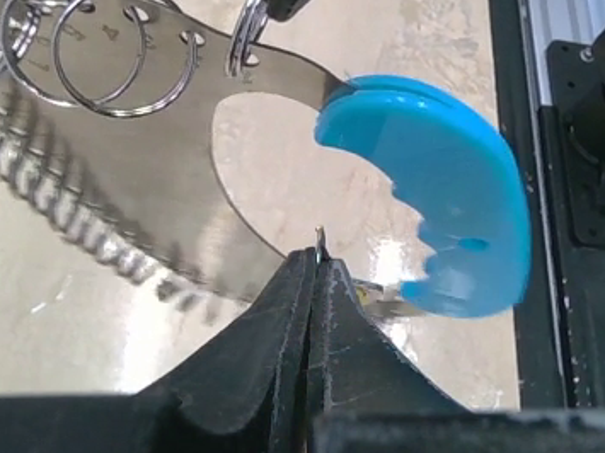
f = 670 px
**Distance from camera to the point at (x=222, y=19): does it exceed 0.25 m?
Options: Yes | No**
Yes

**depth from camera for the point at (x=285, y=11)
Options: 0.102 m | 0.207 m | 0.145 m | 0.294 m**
0.102 m

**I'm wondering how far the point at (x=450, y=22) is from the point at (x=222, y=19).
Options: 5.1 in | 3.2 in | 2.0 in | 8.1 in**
8.1 in

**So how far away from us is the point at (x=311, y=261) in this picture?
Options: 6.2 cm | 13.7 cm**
13.7 cm

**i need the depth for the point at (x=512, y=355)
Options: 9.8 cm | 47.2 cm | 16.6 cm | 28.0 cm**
47.2 cm

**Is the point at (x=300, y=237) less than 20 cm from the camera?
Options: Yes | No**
No

